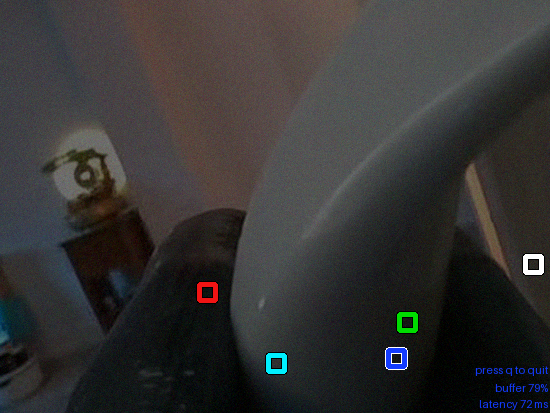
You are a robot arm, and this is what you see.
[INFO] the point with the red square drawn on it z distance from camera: 7.0 centimetres.
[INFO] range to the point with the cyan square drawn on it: 5.9 centimetres.
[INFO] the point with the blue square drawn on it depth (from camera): 5.8 centimetres.
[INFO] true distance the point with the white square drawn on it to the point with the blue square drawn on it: 93.4 centimetres.
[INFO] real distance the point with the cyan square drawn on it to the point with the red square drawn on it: 1.4 centimetres.
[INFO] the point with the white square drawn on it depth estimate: 92.1 centimetres.
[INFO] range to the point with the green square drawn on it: 5.7 centimetres.
